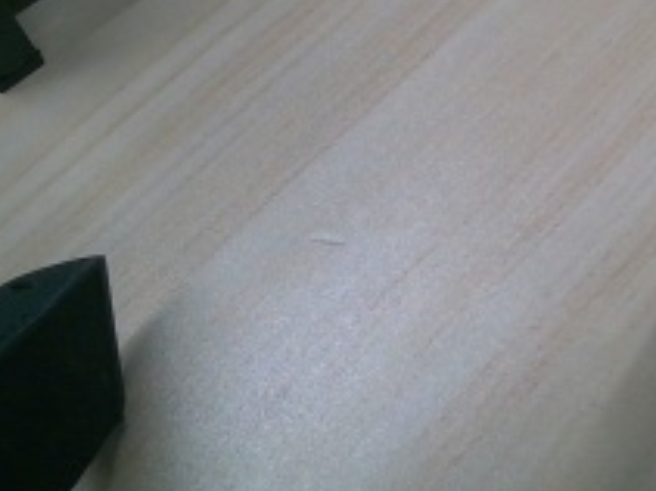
From the camera's point of view, which is nearer: point (399, 20) or point (567, 470)?
point (567, 470)
How far away from the viewer does point (573, 79) sit? I need it in cm.
17.5
distance point (573, 79) and point (629, 393)
I need it in cm.
8.4
Given point (567, 125) and point (629, 393), return the one farther from the camera.
point (567, 125)
Estimate the distance from the camera to point (184, 222). I need it in cm.
16.4
